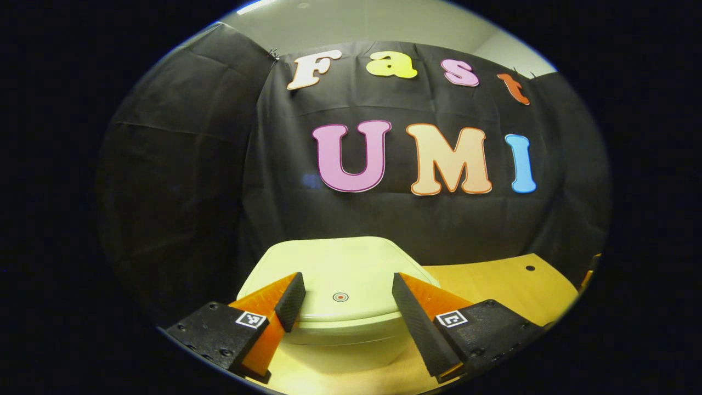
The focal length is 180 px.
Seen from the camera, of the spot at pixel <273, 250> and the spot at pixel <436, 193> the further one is the spot at pixel <436, 193>.
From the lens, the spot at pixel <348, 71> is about 57.6 centimeters away.
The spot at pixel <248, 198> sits 70.8 centimeters from the camera.
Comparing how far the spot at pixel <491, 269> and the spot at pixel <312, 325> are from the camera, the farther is the spot at pixel <491, 269>.
